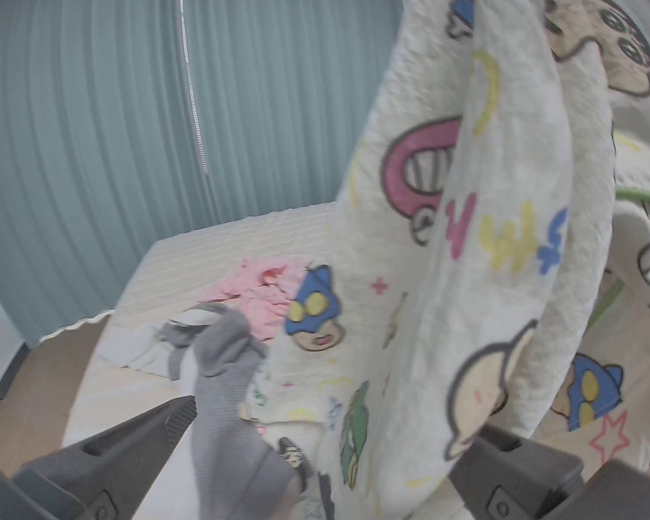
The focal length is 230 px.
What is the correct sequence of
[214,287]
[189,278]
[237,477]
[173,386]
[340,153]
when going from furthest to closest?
[340,153]
[189,278]
[214,287]
[173,386]
[237,477]

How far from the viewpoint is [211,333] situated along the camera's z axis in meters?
0.240

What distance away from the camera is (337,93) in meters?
1.359

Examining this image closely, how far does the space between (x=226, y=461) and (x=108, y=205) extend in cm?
143.3

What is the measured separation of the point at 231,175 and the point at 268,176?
0.230 metres

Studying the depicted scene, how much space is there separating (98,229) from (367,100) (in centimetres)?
194.6

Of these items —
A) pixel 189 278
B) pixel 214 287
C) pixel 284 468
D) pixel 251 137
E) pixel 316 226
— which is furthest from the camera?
pixel 251 137

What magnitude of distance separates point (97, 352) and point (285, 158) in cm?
136.0

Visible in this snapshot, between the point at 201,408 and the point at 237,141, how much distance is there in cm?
136.1

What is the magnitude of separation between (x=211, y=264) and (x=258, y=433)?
21.97 inches

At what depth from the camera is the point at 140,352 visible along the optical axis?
281mm

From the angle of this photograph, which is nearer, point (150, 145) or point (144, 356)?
point (144, 356)

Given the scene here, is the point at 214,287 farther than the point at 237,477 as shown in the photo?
Yes

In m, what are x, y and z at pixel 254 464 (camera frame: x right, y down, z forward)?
(-0.059, 0.180, 0.144)

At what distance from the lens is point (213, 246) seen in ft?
2.520

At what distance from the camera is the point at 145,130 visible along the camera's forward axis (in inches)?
34.81

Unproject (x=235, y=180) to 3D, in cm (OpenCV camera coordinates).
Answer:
(-51.6, -47.6, 123.8)

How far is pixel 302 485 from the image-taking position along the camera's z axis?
0.155 m

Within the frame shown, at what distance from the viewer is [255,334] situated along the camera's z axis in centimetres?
33.6

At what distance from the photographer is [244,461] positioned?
142 millimetres

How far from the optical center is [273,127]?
1.252m

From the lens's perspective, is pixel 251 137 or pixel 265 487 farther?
pixel 251 137

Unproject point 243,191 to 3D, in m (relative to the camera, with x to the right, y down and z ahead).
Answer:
(-0.480, -0.424, 1.290)
